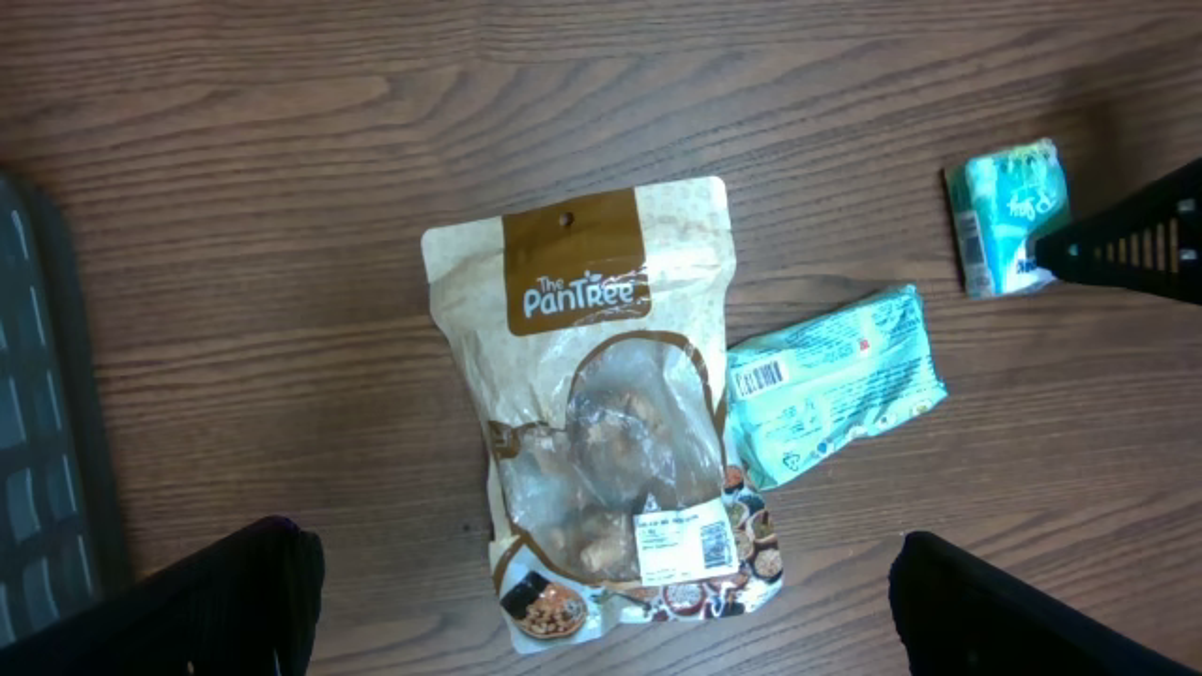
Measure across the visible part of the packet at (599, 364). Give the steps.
Physical size ≈ 21.4 cm
Opposite edges: (569, 201), (647, 620)
Apparent size = √((647 - 569)² + (620 - 201)²) = 426 px
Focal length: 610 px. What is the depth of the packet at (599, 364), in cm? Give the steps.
Distance = focal length × physical size / apparent size = 610 × 21.4 / 426 = 30.6 cm
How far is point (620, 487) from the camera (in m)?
0.30
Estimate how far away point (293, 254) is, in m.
0.31
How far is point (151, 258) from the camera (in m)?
0.30
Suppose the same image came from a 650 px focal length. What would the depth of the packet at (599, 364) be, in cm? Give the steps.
Distance = focal length × physical size / apparent size = 650 × 21.4 / 426 = 32.7 cm
